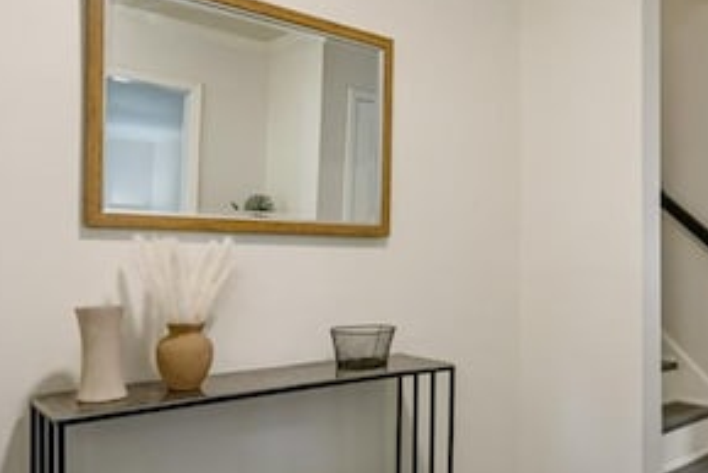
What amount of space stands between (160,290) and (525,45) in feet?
5.76

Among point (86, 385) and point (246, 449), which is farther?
point (246, 449)

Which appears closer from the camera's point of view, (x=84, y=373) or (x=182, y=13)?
(x=84, y=373)

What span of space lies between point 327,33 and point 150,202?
762 mm

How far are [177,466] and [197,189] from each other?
741 mm

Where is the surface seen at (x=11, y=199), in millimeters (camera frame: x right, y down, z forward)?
(-763, -85, 1626)

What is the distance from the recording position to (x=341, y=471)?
6.92ft

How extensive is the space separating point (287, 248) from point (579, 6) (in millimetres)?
1443

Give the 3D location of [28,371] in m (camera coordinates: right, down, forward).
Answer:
(-0.73, 0.31, 1.64)

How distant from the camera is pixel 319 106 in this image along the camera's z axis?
6.81 ft

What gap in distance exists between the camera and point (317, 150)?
2.07 meters

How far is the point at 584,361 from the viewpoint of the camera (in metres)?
2.34

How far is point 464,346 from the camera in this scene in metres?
2.43

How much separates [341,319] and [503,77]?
3.91ft

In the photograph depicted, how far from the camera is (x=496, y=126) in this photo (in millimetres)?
2523

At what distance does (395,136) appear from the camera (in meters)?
2.24

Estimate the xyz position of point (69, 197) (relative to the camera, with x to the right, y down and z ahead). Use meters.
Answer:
(-0.66, -0.10, 1.69)

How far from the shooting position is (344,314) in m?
2.13

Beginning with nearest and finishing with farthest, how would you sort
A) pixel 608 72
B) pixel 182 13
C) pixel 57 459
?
pixel 57 459 < pixel 182 13 < pixel 608 72

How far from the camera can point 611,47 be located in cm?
225

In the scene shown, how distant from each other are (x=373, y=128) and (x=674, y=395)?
2.23m

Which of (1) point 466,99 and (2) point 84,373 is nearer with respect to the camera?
(2) point 84,373

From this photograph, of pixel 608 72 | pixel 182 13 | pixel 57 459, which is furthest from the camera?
pixel 608 72
